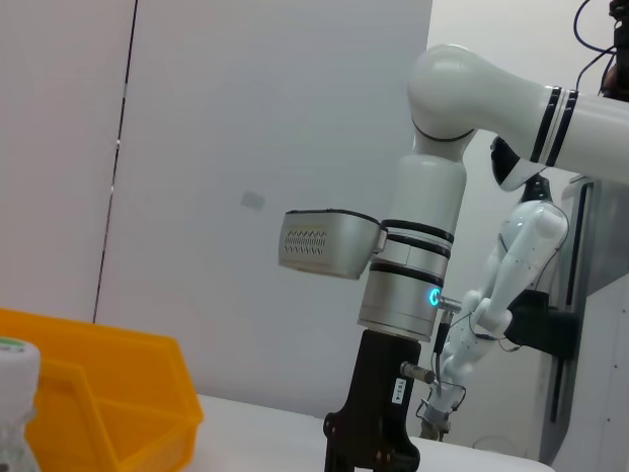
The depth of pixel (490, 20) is 2281 mm.
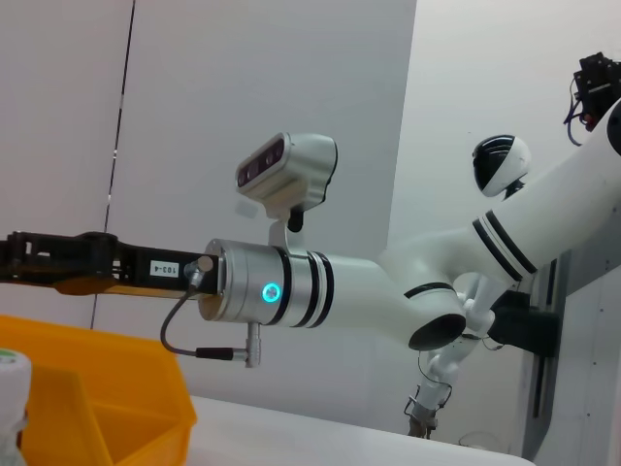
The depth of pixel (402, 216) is 2275 mm.
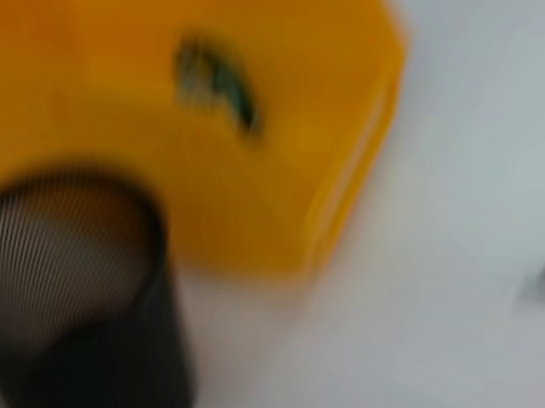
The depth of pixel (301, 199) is 408 mm.
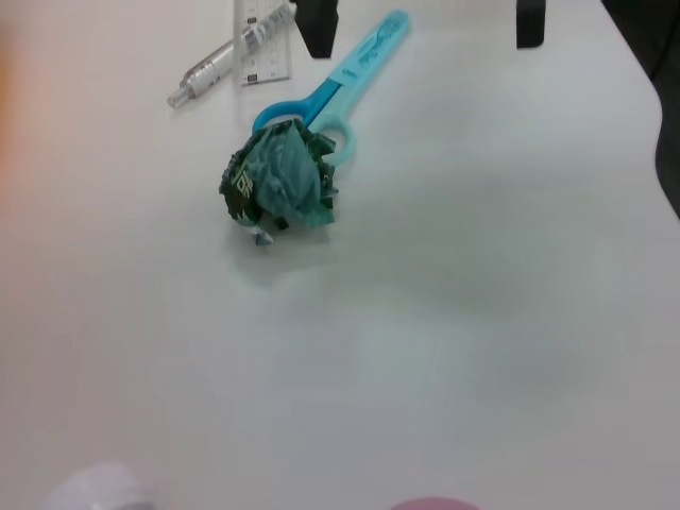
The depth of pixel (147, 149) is 329 mm.
